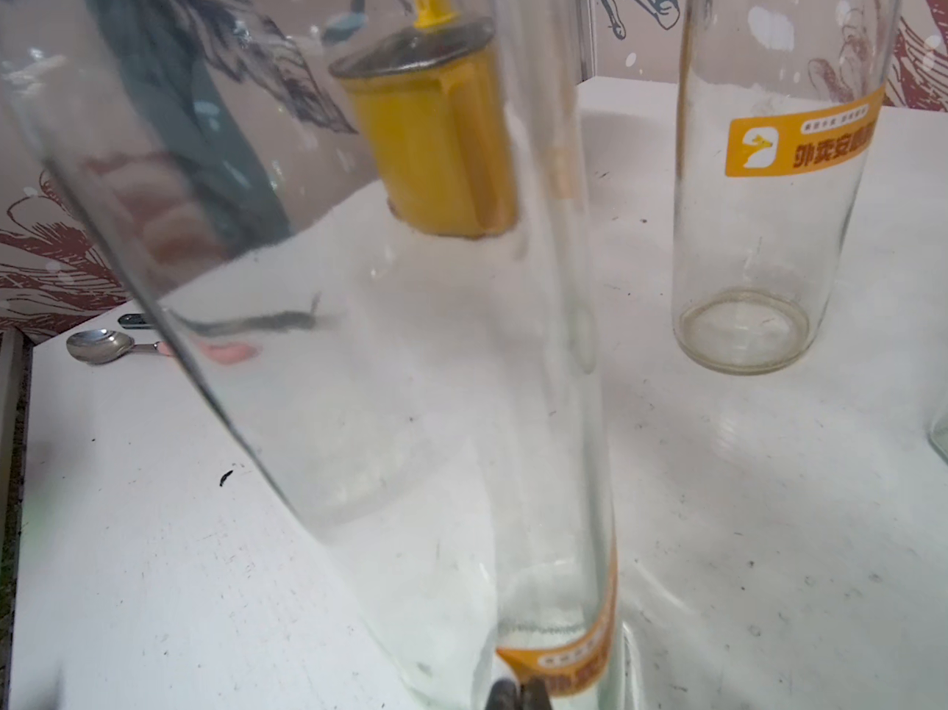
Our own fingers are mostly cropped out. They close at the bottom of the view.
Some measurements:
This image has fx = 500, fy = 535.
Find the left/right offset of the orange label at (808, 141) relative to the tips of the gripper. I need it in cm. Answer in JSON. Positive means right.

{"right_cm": 10.3}

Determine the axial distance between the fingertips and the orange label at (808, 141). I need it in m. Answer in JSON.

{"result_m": 0.140}

